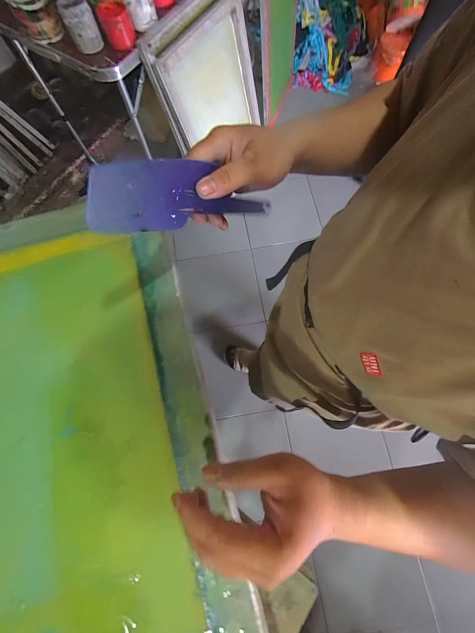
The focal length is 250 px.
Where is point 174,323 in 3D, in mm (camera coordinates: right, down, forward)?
(-70, 7, 282)

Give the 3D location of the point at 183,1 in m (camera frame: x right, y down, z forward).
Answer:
(-0.188, -1.089, 0.830)

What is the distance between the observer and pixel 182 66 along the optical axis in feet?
2.808

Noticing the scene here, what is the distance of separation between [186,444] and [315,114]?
0.346m

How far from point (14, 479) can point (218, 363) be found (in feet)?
3.113

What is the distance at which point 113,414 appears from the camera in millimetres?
259

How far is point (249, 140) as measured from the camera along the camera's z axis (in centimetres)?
19.8

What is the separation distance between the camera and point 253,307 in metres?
1.253

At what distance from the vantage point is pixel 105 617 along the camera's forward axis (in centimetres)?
22.5

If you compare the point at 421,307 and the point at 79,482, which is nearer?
the point at 421,307

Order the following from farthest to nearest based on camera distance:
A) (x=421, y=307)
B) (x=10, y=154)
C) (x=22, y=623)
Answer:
(x=10, y=154) > (x=22, y=623) > (x=421, y=307)

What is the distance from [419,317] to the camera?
0.169 m

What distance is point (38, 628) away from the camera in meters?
0.224

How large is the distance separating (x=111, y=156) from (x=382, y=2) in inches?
74.39

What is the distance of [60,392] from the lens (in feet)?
0.860

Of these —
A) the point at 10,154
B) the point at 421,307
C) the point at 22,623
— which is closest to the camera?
the point at 421,307

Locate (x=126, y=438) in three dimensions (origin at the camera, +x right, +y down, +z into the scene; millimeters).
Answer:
(-108, 117, 255)

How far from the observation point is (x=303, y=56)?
1.563 meters

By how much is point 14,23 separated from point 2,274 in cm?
106.4

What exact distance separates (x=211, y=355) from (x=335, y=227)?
100.4 centimetres

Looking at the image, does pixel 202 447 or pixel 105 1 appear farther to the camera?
pixel 105 1

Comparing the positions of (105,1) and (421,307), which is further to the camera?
(105,1)

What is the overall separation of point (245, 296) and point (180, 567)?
107.1cm
